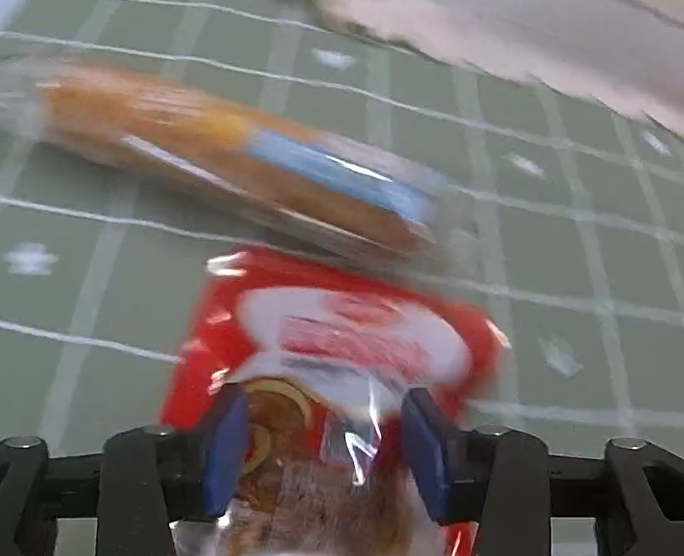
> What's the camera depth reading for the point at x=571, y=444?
In this image, the depth of the point at x=571, y=444 is roughly 21 cm.
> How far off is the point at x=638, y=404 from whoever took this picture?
The estimated depth of the point at x=638, y=404 from the camera is 23 cm.
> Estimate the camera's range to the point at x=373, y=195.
The point at x=373, y=195 has a depth from the camera of 21 cm.
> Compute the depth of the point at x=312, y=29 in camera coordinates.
The camera sees the point at x=312, y=29 at a depth of 32 cm.
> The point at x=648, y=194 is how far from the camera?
The range from the camera to the point at x=648, y=194 is 31 cm.
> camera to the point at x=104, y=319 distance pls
The distance between the lens and the point at x=104, y=319 is 19 cm.
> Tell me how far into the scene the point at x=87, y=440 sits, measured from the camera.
Relative to the camera, the point at x=87, y=440 sits at a depth of 17 cm.
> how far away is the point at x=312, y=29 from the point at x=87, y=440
A straight line from the point at x=87, y=440 to the point at x=312, y=29 would be 24 cm long.
